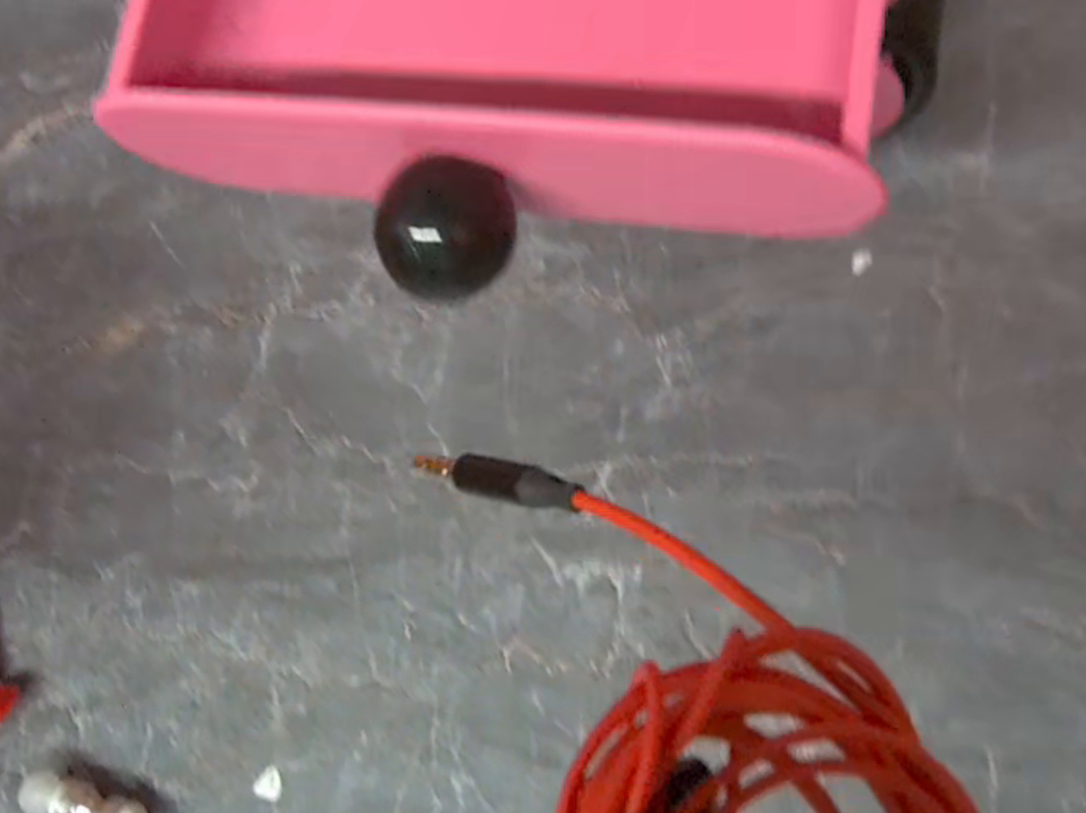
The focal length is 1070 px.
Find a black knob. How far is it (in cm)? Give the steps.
Location: (451, 219)
Edges: (375, 228), (515, 228)
Size in the image = 515 − 375 = 140 px
True size ≈ 2.9 cm
Distance from the camera = focal length × true size ÷ size in the image = 1070 × 2.9 ÷ 140 = 22.2 cm
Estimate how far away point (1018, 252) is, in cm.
34.0
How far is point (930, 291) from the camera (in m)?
0.342
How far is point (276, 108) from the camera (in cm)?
22.3
